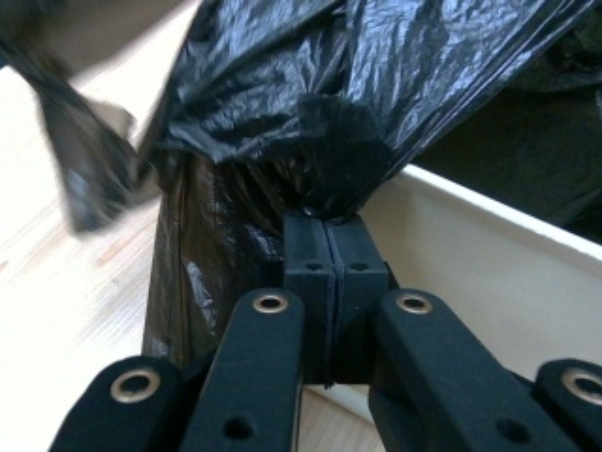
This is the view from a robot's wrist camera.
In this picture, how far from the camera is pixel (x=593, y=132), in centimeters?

18.7 cm.

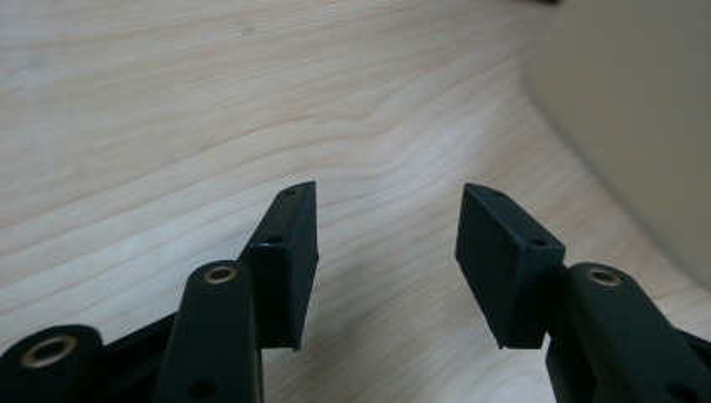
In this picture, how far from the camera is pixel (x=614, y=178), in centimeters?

16.4 cm.

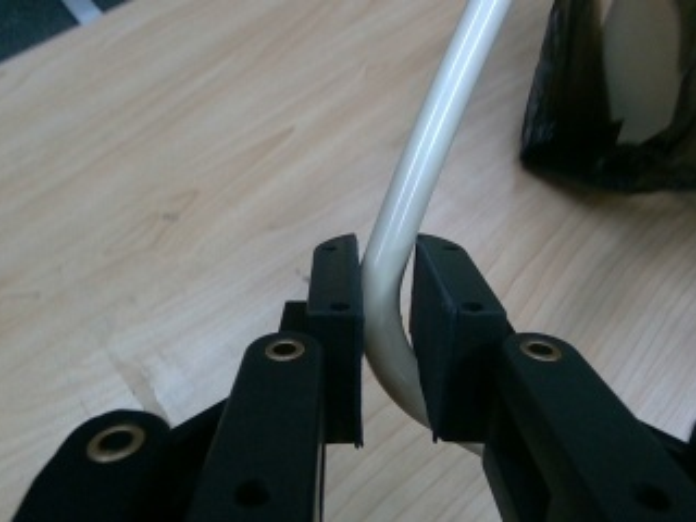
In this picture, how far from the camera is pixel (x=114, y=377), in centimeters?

22.3 cm.

